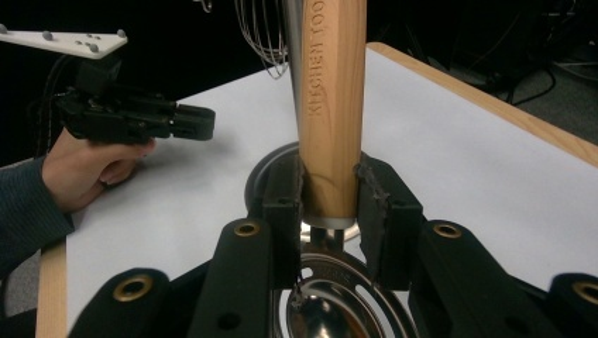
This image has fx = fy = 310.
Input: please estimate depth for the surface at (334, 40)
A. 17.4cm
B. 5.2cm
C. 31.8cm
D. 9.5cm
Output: D
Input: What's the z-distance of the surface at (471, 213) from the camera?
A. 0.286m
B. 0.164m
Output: A
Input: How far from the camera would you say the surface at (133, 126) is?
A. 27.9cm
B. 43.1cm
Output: A
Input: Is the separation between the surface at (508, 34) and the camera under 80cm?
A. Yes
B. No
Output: B
